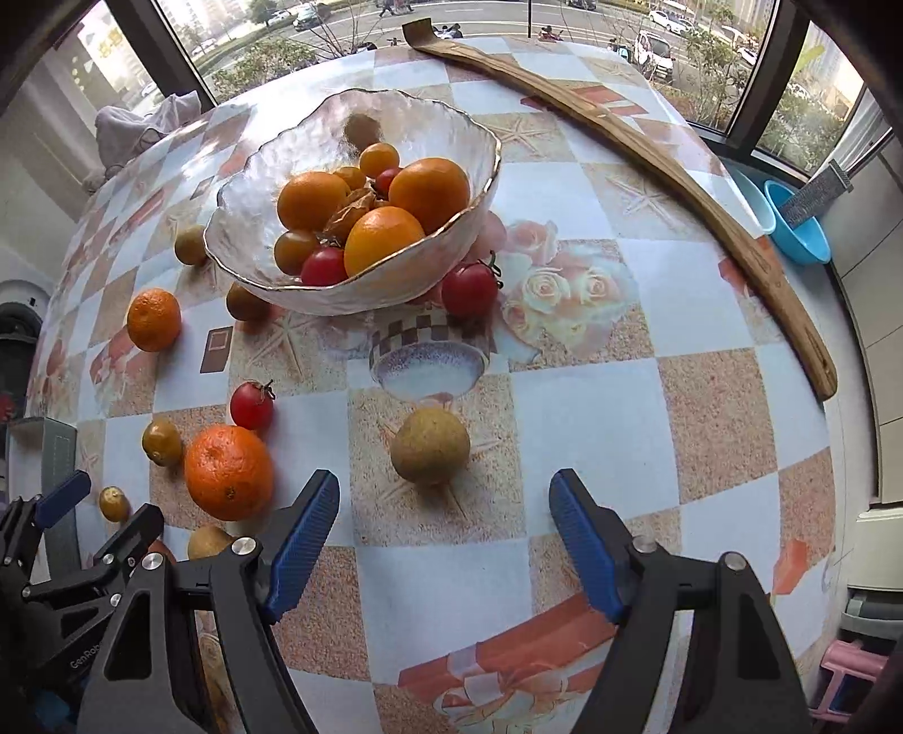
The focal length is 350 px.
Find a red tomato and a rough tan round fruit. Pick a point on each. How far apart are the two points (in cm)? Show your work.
Red tomato: pixel (252, 398), depth ≈ 12.6 cm
Rough tan round fruit: pixel (430, 444), depth ≈ 10.7 cm
Offset across the image ≈ 7.5 cm
Depth offset = 12.6 − 10.7 = 1.9 cm
Total distance = √(offset across the image² + depth offset²) = √(7.5² + 1.9²) = 7.7 cm
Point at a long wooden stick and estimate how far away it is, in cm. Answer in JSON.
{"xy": [569, 100], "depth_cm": 16.3}
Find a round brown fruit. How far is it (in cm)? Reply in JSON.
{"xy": [293, 248], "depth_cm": 13.7}
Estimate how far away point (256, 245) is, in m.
0.14
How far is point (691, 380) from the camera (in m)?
0.12
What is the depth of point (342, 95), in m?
0.13
